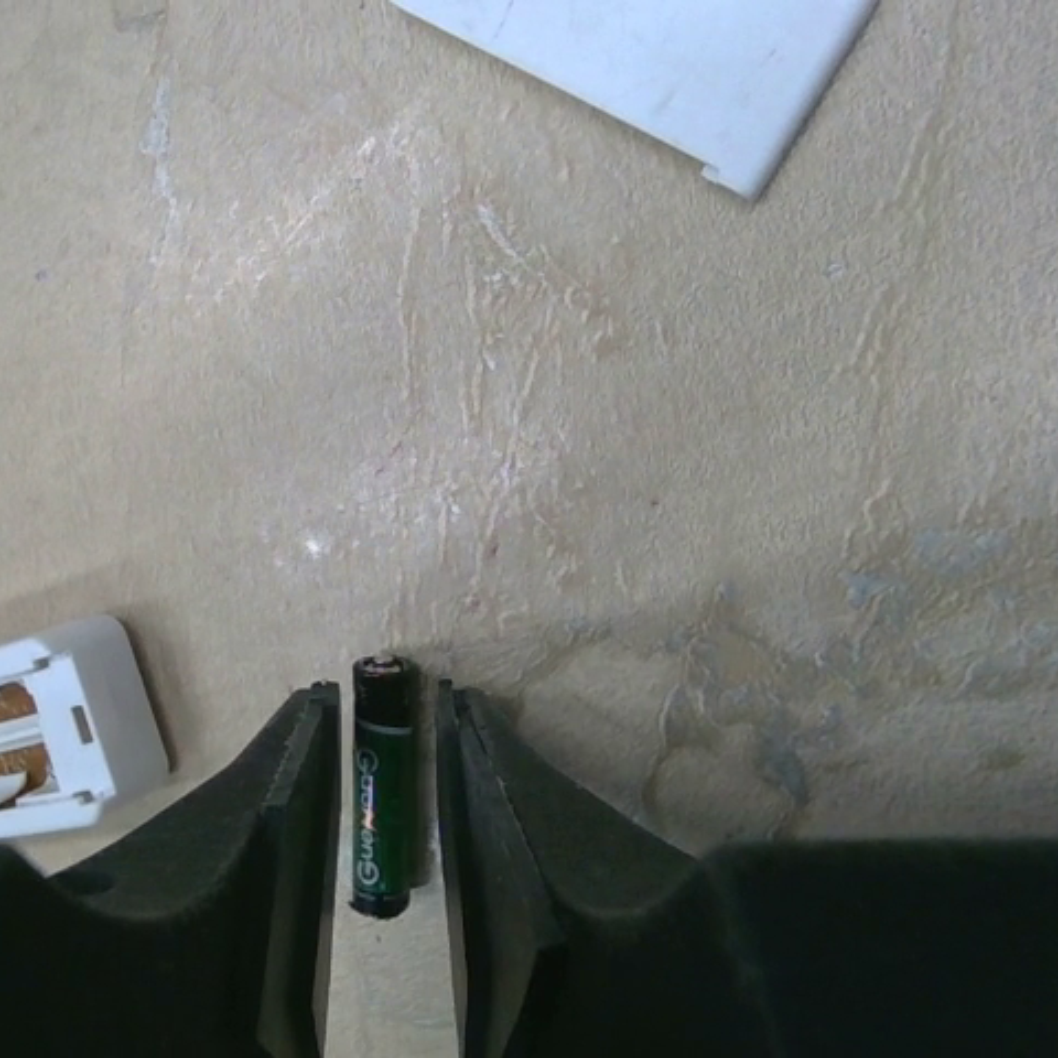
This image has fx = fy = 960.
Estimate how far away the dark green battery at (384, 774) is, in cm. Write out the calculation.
Actual size ≈ 4.4 cm
Opposite edges: (383, 918), (385, 655)
Apparent size = sqrt((385 - 383)^2 + (918 - 655)^2) = 263 px
Depth = focal length * actual size / apparent size = 960 * 4.4 / 263 = 16.1 cm
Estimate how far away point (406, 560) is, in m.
0.155
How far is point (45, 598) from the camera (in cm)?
19.3
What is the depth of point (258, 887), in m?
0.082
